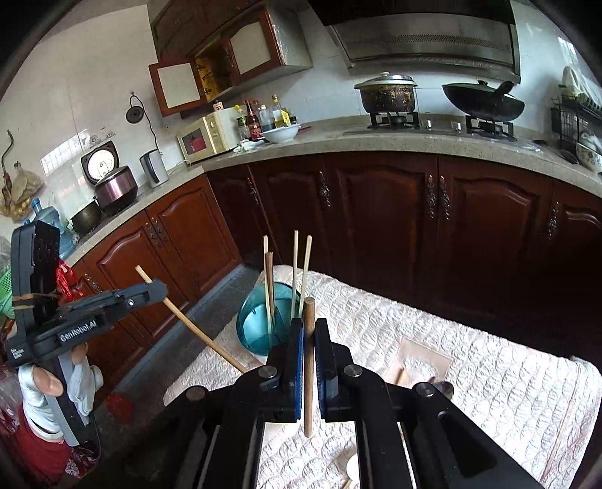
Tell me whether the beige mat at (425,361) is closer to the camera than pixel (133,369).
yes
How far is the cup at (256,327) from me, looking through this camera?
I'd say 39.2 centimetres.
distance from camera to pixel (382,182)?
70.4 centimetres.
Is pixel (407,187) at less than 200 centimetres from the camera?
yes
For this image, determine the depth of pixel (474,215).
56.8 centimetres.
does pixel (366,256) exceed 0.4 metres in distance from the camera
yes
